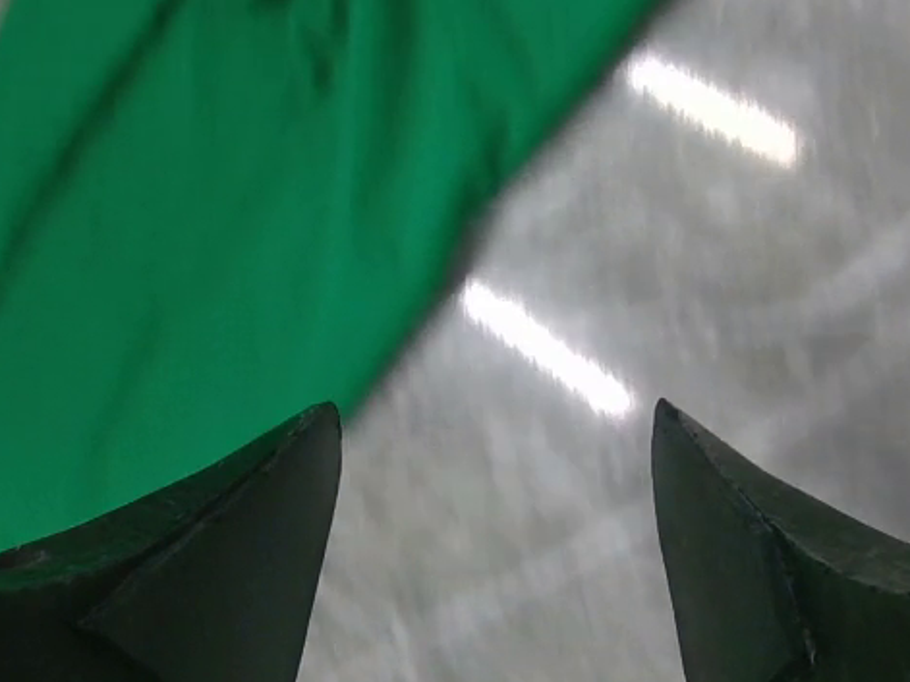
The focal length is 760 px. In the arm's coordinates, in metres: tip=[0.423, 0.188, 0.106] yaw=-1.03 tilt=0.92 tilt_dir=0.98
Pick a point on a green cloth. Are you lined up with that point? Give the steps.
Green cloth: pixel (257, 89)
Going straight down, the gripper lands at: (656, 371)
Error right in the image ≈ -0.159 m
Error up in the image ≈ 0.102 m
Image right, in the arm's axes = (cos(yaw), sin(yaw)) = (cos(-1.03), sin(-1.03)) = (0.515, -0.857)
Image up, in the arm's axes = (-sin(yaw), cos(yaw)) = (0.857, 0.515)
Move = error right · image right + error up · image up = -0.159 · (0.515, -0.857) + 0.102 · (0.857, 0.515) = (0.006, 0.189) m
Target = tip + move = (0.423, 0.188) + (0.006, 0.189) = (0.429, 0.377) m
Length of the move = √(0.006² + 0.189²) = 0.189 m
Lined up (within 0.02 m)? 0.189 ≥ 0.02, so no
